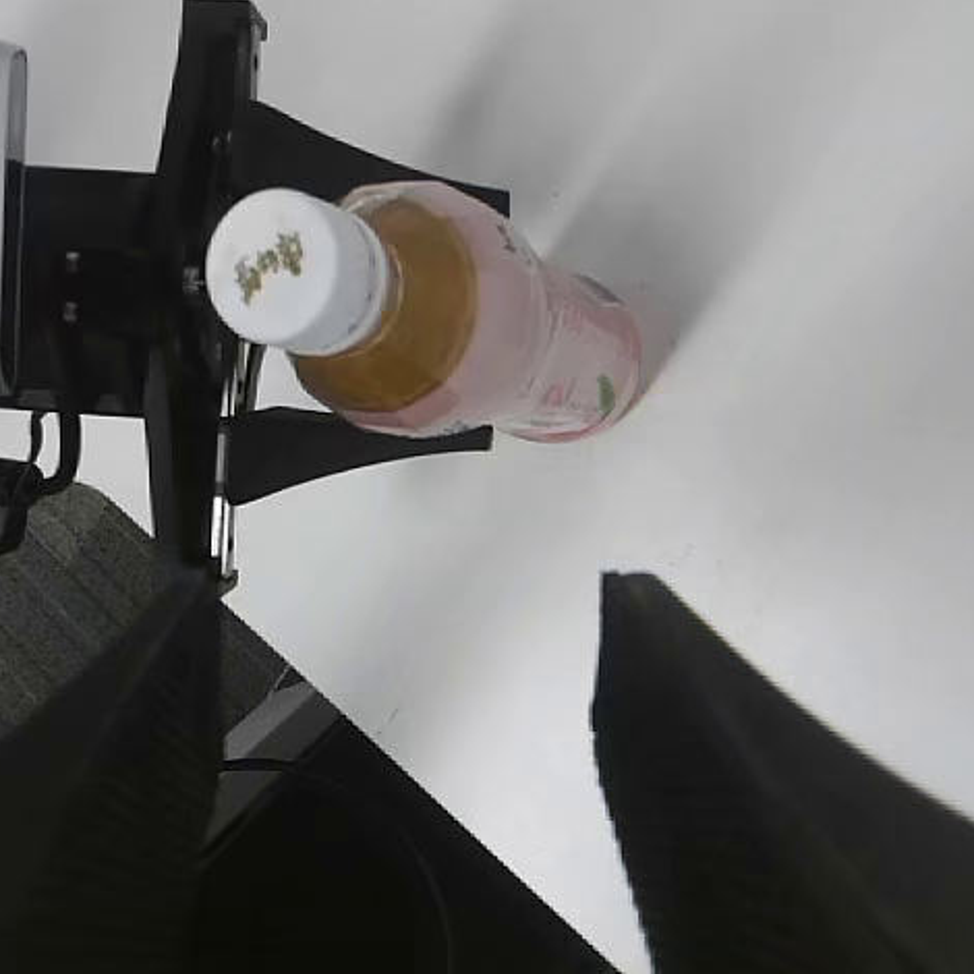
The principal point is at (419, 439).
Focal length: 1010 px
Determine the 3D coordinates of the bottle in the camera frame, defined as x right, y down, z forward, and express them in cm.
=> (0.1, -2.8, 23.9)
